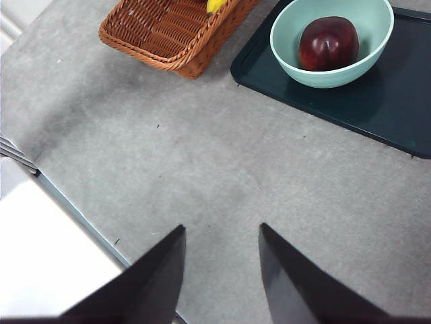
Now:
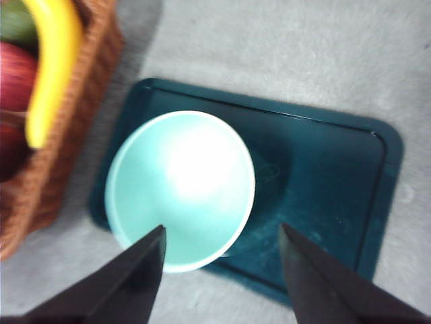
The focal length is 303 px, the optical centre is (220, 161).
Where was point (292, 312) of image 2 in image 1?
[388, 148]
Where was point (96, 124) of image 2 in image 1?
[249, 18]
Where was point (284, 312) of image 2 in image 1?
[381, 147]
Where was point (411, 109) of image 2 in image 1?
out of view
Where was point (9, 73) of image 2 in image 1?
out of view
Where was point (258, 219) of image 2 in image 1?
[373, 84]
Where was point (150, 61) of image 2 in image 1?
out of view
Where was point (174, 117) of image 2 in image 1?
out of view
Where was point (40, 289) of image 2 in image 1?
[176, 117]
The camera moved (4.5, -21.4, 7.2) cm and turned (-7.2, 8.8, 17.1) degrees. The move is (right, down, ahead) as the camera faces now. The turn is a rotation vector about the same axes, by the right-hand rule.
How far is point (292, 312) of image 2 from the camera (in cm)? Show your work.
Match in image 1: (388, 148)
Lens distortion: small
Without the rotation = (388, 148) rotated by (7.2, -8.8, -17.1) degrees = (319, 72)
Disparity in y = 72 − 312 = -240 px
Pixels from centre = 72 − 161 = -89 px
Depth = (focal length × move down − pixels from centre × move ahead) / disparity = (303 × (-21.4) − (-89) × 7.2) / (-240) = (-6484.2 − (-640.8)) / (-240) = -5843.4 / (-240) = 24.3 cm
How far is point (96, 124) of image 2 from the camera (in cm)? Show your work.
Match in image 1: (249, 18)
Lens distortion: small
Without the rotation = (249, 18) rotated by (7.2, -8.8, -17.1) degrees = (151, -28)
Disparity in y = -28 − 124 = -152 px
Pixels from centre = -28 − 161 = -189 px
Depth = (focal length × move down − pixels from centre × move ahead) / disparity = (303 × (-21.4) − (-189) × 7.2) / (-152) = (-6484.2 − (-1360.8)) / (-152) = -5123.4 / (-152) = 33.7 cm
